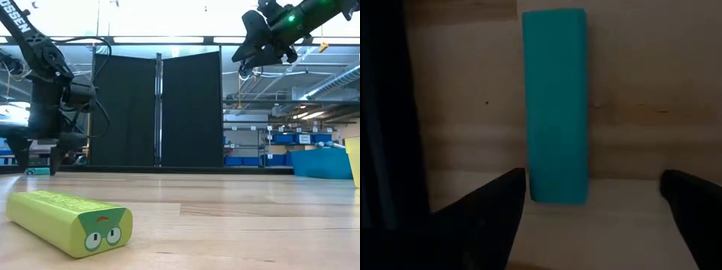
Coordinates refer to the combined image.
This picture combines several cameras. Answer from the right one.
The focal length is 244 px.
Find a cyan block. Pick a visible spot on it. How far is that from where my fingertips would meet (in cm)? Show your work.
Where the fingertips would meet: pixel (596, 179), depth ~ 11.0 cm
Cyan block: pixel (555, 105), depth ~ 8.9 cm
Forward = object depth - fingertip depth = 8.9 - 11.0 = -2.1 cm
Right of the fingertips ~ -1.7 cm
Down from the fingertips ~ -3.1 cm
Total distance = sqrt(forward**2 + right**2 + down**2) = sqrt((-2.1)**2 + (-1.7)**2 + (-3.1)**2) = 4.1 cm
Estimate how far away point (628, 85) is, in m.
0.09
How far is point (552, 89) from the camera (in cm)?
8.8
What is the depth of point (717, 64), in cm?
8.8
